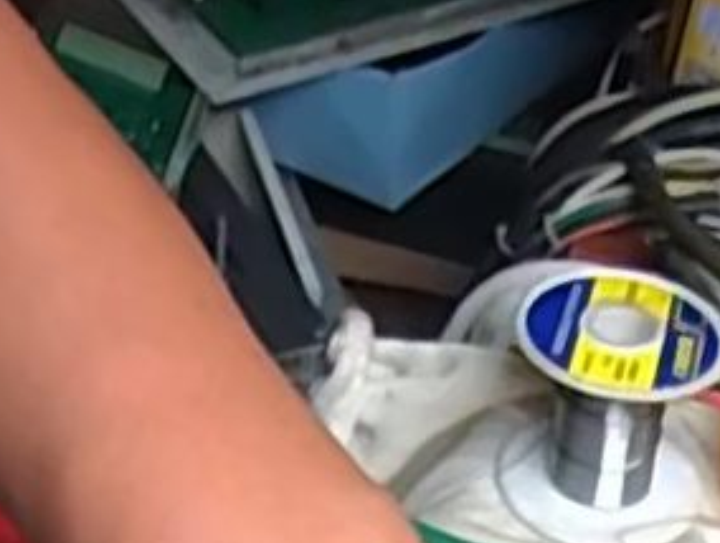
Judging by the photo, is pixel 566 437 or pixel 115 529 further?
pixel 566 437

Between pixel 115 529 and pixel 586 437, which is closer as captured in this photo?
pixel 115 529

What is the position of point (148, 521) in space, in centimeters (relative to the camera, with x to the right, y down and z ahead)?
(-3.8, 4.5, 28.4)

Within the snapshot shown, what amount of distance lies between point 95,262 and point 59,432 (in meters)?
0.038

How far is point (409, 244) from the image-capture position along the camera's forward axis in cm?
103.1

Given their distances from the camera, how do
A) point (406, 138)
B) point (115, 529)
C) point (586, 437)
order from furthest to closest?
point (406, 138) > point (586, 437) > point (115, 529)

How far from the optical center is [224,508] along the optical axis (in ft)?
0.937

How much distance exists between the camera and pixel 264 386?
0.317 meters

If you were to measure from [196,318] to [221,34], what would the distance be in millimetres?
602

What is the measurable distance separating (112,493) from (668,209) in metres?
0.380

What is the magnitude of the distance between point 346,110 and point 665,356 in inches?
18.01

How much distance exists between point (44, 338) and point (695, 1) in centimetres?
46.6

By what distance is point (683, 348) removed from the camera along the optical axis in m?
0.476

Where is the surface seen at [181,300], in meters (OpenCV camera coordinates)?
(-0.037, 0.006, 0.322)

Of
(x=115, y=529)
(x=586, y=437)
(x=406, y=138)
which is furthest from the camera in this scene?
(x=406, y=138)

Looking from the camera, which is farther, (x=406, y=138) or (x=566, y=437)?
(x=406, y=138)

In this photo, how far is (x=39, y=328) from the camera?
1.020 feet

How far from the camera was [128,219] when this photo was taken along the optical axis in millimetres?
335

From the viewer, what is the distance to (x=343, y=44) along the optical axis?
2.956 ft

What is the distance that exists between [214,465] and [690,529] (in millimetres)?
244

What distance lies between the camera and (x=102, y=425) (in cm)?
29.9

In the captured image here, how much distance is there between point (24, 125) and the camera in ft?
1.120

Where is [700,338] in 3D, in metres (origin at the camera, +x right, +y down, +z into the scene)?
(0.104, 0.020, 0.479)
